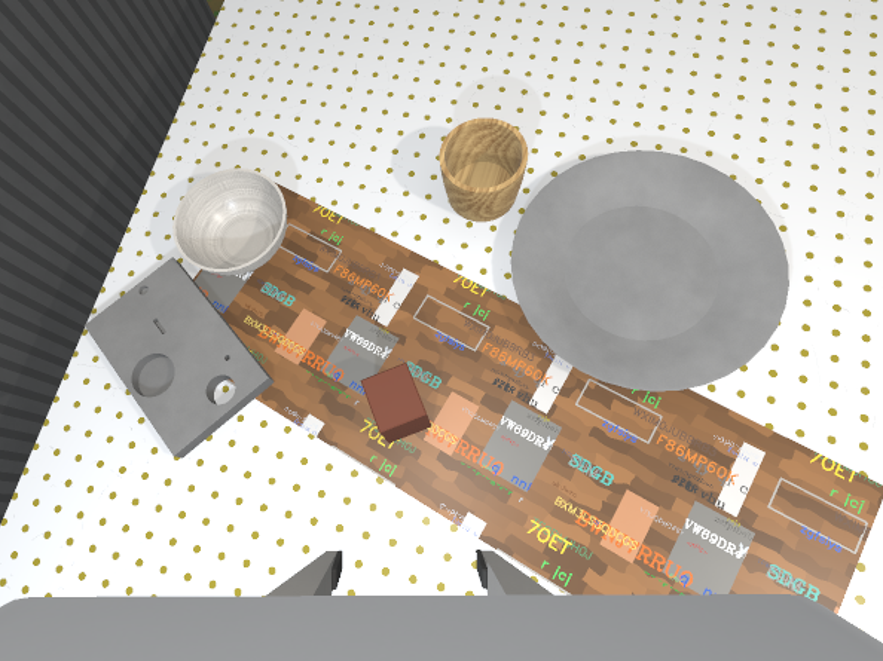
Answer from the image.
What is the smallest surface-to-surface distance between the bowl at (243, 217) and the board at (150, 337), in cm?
1.9 centimetres

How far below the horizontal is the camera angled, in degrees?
70°

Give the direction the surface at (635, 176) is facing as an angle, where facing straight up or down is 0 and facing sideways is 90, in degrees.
20°

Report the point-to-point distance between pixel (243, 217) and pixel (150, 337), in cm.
15.7 centimetres

